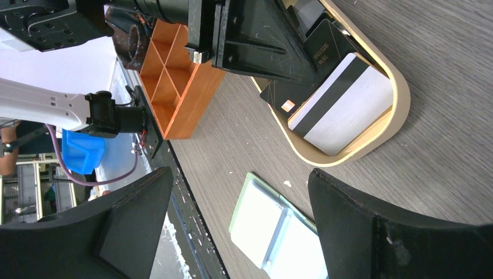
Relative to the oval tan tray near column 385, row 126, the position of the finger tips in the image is lower.
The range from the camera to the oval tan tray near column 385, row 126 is 0.175 meters.
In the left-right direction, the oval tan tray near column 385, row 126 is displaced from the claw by 0.103 meters right.
